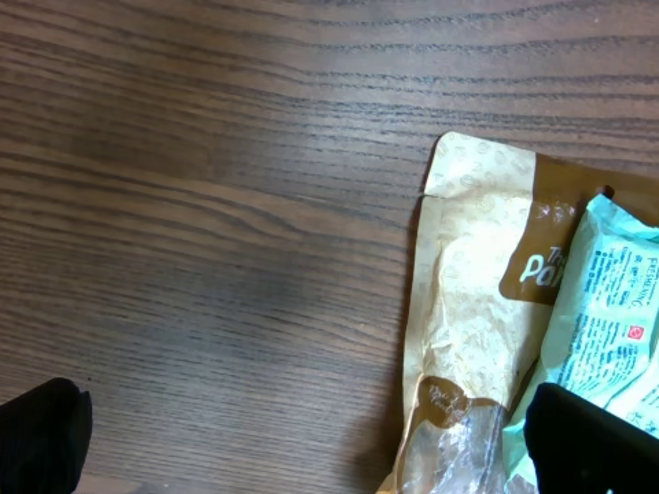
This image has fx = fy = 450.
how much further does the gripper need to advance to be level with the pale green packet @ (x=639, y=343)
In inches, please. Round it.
3 inches

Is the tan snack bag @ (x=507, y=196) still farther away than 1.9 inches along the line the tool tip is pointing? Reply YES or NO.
YES

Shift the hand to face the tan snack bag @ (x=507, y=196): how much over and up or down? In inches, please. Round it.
right: 4 inches / up: 0 inches

